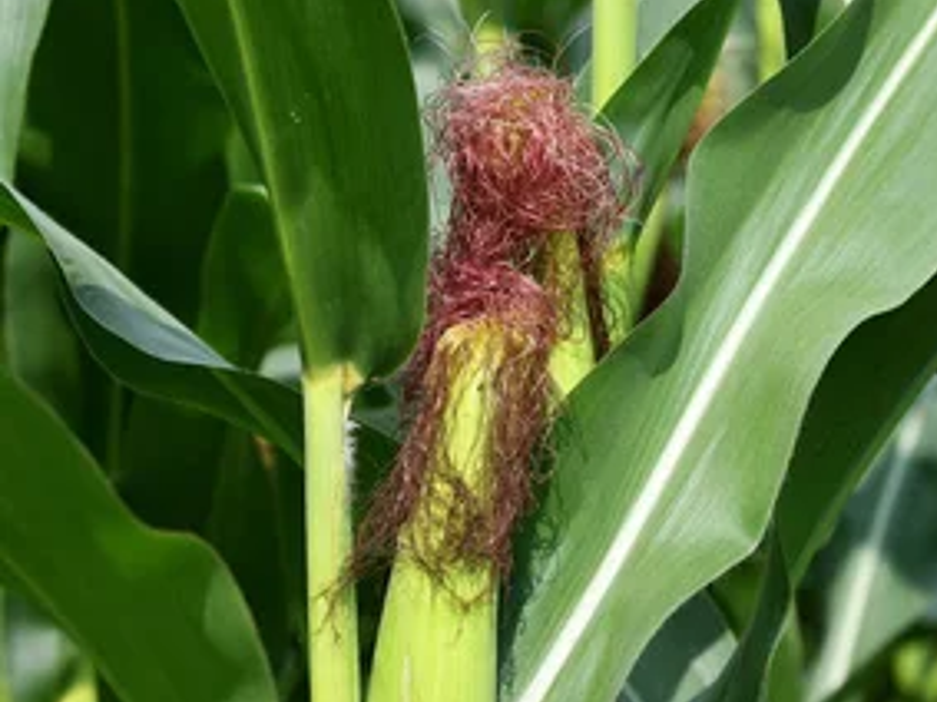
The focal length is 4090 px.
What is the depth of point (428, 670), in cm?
107.0
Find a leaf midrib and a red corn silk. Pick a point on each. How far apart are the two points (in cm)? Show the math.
Leaf midrib: pixel (743, 336), depth ≈ 112.7 cm
Red corn silk: pixel (504, 296), depth ≈ 108.4 cm
Offset in the image plane ≈ 6.4 cm
Depth offset = 112.7 - 108.4 = 4.3 cm
Straight-line distance = sqrt(offset in the image plane^2 + depth offset^2) = sqrt(6.4^2 + 4.3^2) = 7.7 cm
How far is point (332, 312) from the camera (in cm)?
107.1
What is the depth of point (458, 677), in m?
1.070
